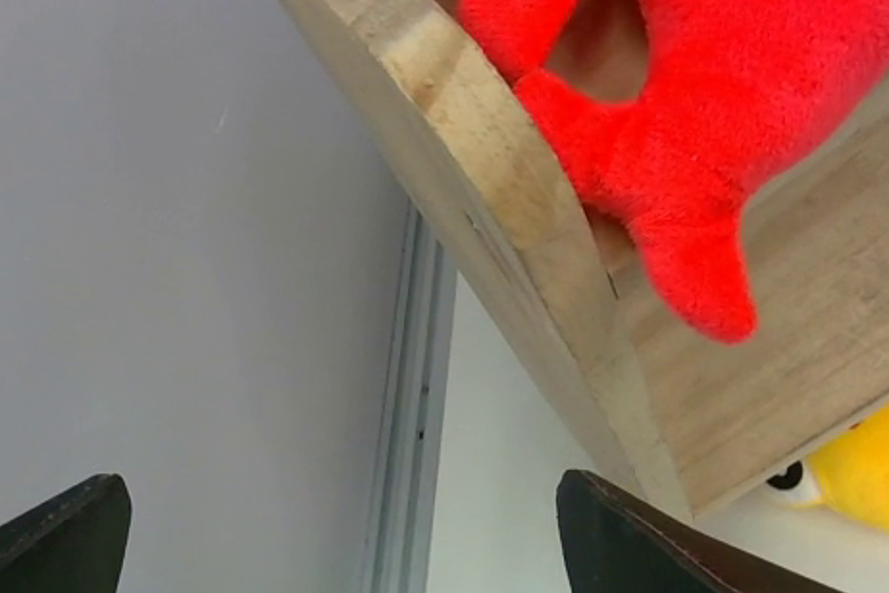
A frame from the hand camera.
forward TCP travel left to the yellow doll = 15.8 centimetres.
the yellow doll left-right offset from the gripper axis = 30.3 centimetres right.
